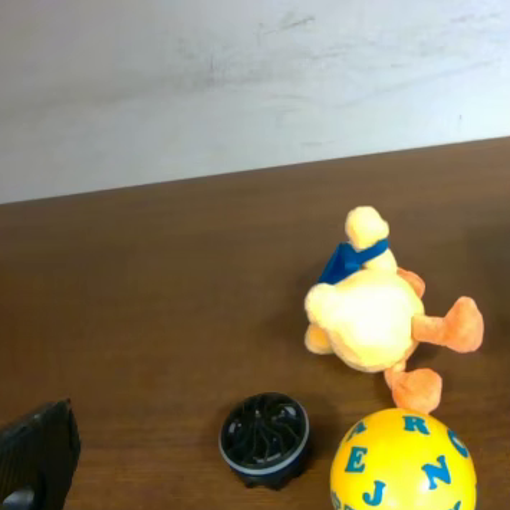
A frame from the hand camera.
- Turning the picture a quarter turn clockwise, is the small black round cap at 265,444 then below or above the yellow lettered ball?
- Above.
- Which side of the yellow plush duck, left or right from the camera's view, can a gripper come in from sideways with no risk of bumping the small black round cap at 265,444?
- Right.
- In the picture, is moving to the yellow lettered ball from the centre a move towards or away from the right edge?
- Towards.
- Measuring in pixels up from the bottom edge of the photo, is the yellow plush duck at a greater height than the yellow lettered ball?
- Yes.
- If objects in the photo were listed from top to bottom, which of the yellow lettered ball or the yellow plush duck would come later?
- The yellow lettered ball.
